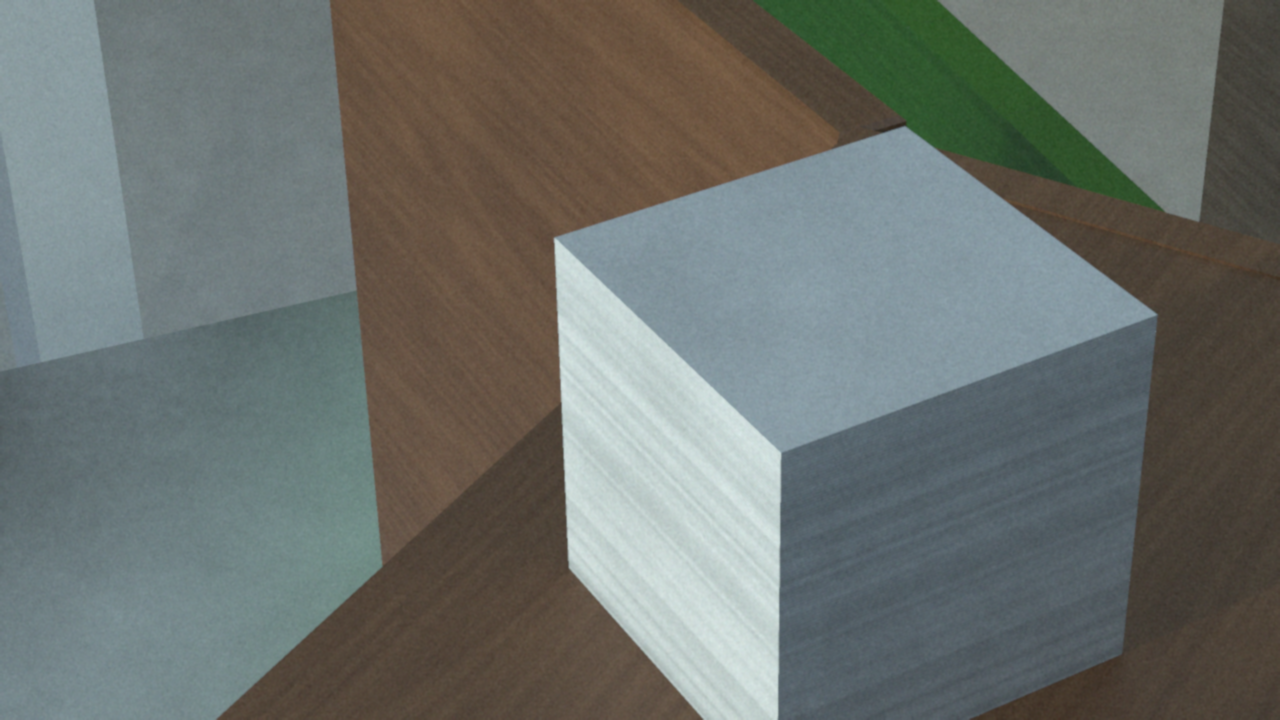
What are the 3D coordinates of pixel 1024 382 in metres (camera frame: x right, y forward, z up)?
(0.045, 0.321, -0.003)

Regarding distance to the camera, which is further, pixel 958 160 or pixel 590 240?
pixel 958 160

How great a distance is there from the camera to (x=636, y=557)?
1.155 feet

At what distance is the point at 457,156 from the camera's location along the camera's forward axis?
2.087 feet

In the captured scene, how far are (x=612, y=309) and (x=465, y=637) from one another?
0.179 ft

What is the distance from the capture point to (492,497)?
1.271ft

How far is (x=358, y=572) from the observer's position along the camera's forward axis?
44.67 inches

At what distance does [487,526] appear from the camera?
38.2cm

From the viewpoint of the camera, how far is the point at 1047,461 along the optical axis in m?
0.33

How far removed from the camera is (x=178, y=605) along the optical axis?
1119 mm

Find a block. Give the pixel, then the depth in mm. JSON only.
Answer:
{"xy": [851, 439], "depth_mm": 311}

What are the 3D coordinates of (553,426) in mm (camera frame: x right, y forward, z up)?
(-13, 401, -10)

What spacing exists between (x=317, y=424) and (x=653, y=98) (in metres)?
0.71

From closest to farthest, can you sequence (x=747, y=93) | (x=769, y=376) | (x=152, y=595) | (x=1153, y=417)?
(x=769, y=376) < (x=1153, y=417) < (x=747, y=93) < (x=152, y=595)

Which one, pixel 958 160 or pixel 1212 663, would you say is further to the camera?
pixel 958 160

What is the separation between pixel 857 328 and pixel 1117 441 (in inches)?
1.43

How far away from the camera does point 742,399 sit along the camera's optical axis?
31.5 centimetres

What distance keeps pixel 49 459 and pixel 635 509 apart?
89.4 cm
